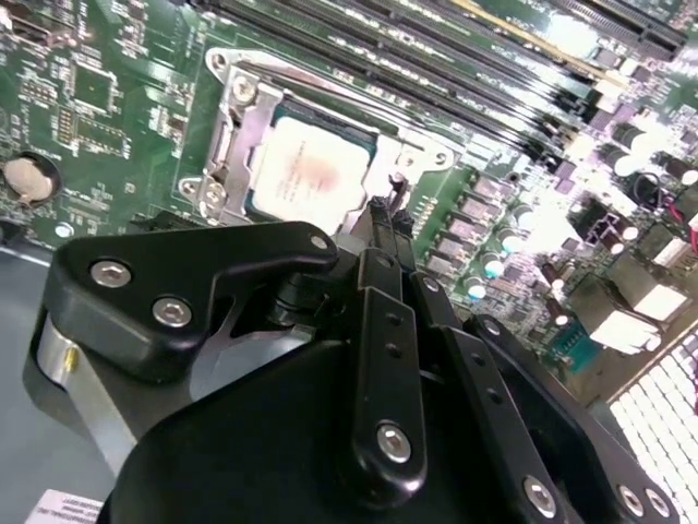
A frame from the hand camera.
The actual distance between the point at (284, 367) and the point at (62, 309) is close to 1.5in.
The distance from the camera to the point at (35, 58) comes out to 6.5in.
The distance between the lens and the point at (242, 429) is 2.5in.
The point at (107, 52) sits 6.4in from the camera.
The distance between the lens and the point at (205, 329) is 2.9in.
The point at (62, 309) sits 2.7in from the camera.
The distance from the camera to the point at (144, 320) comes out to 2.7in.
